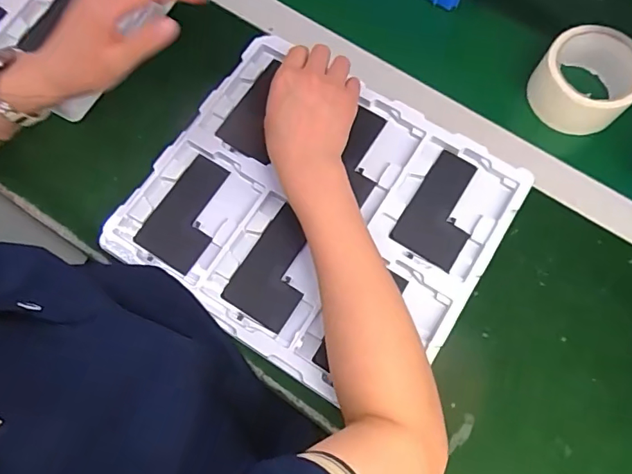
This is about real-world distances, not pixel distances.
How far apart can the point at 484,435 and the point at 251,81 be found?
413 millimetres

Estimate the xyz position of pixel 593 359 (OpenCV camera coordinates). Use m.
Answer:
(0.246, 0.109, 0.438)

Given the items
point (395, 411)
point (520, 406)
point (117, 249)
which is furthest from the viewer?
point (117, 249)

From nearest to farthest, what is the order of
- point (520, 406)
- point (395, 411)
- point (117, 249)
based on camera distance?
1. point (395, 411)
2. point (520, 406)
3. point (117, 249)

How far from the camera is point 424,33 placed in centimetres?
60.1

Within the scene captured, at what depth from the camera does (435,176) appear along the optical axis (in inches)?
19.16

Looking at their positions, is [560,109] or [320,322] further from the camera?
[560,109]

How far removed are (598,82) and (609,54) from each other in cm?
3.7

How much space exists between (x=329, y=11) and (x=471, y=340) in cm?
47.3

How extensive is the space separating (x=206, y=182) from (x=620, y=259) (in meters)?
0.404

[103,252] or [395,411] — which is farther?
[103,252]

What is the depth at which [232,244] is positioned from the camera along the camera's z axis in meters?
0.468

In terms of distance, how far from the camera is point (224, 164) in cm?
49.5

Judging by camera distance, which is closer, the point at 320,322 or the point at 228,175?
the point at 320,322

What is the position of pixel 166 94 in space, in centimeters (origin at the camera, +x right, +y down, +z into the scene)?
(-16.7, -15.9, 55.1)

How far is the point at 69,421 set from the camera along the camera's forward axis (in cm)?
21.0

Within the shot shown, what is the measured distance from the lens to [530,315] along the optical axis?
451 millimetres

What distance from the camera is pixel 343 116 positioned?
442mm

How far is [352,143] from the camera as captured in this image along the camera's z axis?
50.6 centimetres

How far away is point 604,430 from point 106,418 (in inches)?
15.79

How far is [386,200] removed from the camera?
0.476 m

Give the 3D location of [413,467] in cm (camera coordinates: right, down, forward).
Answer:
(6.2, 14.6, 31.2)

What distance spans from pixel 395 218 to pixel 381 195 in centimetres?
2.7
